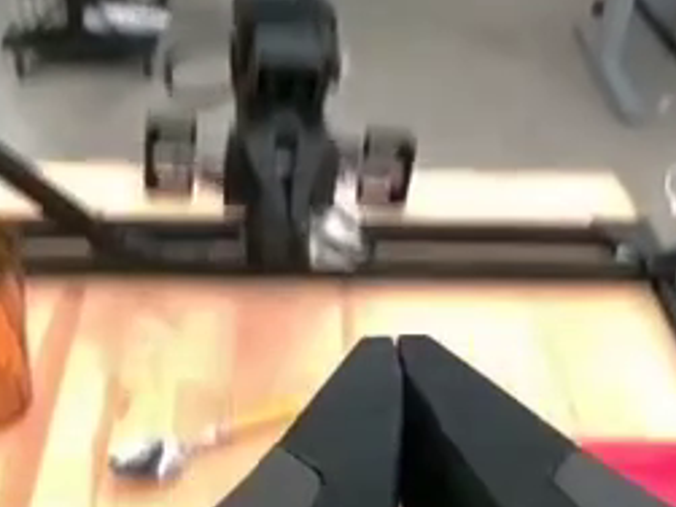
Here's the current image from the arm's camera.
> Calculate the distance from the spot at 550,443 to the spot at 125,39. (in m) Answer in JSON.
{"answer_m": 2.65}
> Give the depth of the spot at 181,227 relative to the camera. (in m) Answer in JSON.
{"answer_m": 0.82}
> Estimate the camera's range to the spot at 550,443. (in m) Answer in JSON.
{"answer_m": 0.08}
